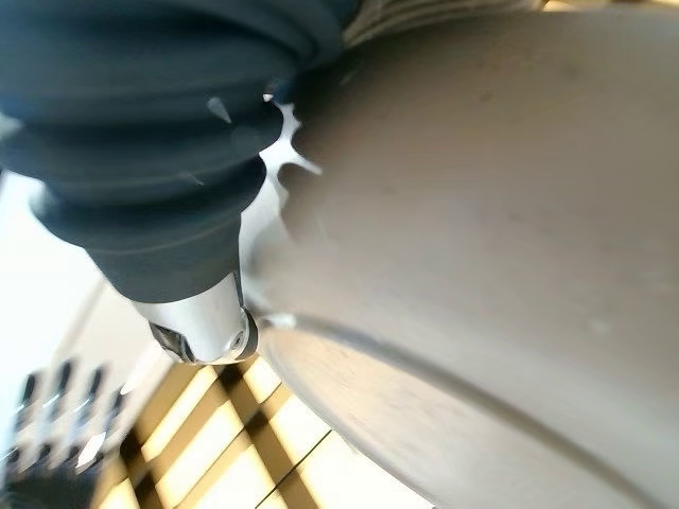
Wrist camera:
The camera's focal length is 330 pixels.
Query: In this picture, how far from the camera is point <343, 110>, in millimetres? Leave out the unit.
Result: 76
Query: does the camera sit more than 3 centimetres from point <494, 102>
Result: Yes
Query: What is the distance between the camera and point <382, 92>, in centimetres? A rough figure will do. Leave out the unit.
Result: 7
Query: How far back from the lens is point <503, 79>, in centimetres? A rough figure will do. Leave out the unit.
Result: 6
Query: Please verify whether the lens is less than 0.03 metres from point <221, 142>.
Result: No
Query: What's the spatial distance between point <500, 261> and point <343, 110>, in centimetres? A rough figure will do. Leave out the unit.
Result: 5
